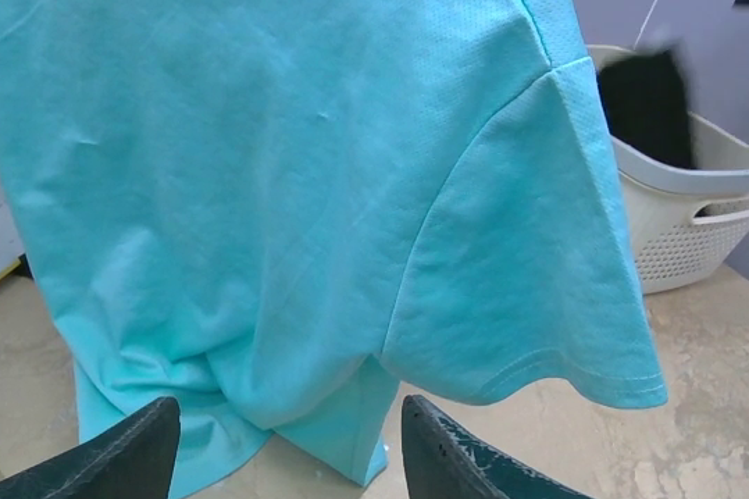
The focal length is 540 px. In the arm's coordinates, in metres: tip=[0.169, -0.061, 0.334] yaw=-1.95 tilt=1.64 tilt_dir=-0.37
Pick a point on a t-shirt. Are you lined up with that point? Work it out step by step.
T-shirt: at (299, 193)
Where the gripper would land if lowered straight down: below the picture
Error right in the picture ≈ 0.002 m
Error up in the picture ≈ 0.176 m
Picture right, in the arm's axes = (cos(yaw), sin(yaw)) = (cos(-1.95), sin(-1.95)) = (-0.370, -0.929)
Picture up, in the arm's axes = (-sin(yaw), cos(yaw)) = (0.929, -0.370)
Move = error right × picture right + error up × picture up = 0.002 × (-0.370, -0.929) + 0.176 × (0.929, -0.370) = (0.163, -0.067) m
New position = tip + move = (0.169, -0.061) + (0.163, -0.067) = (0.332, -0.128) m
Distance to move = √(0.163² + (-0.067)²) = 0.176 m
Lined up (within 0.02 m)? 0.176 ≥ 0.02, so no
